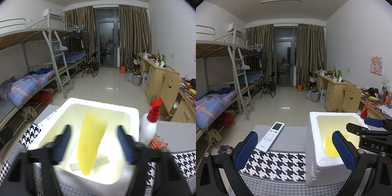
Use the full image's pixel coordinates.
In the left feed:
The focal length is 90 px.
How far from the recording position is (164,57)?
1676mm

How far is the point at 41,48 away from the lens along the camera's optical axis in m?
2.094

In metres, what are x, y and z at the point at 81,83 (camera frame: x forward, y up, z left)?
(2.421, 0.402, 0.437)

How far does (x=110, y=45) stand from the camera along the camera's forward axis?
315.3cm

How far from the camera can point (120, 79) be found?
8.373ft

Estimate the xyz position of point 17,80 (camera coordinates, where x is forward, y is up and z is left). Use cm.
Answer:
(153.2, 45.2, 190.2)

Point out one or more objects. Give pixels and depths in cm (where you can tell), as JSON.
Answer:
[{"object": "small white foam strip", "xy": [103, 160], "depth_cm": 20.7}, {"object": "white foam box", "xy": [103, 106], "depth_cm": 20.1}, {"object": "red packet", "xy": [157, 142], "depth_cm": 24.2}, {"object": "yellow foam net sleeve", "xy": [91, 141]}]

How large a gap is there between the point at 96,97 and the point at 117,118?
1639mm

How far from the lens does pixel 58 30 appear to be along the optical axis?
58.02 inches

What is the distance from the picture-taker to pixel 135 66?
8.491 ft

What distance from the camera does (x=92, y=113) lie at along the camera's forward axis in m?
0.211

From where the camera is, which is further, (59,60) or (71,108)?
(59,60)

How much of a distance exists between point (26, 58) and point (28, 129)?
7.658ft

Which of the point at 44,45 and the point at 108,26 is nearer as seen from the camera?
the point at 44,45

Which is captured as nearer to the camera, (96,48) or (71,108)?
(71,108)

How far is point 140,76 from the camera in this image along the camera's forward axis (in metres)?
2.101

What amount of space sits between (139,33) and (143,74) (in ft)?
5.948

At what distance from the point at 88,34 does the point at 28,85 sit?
2955mm
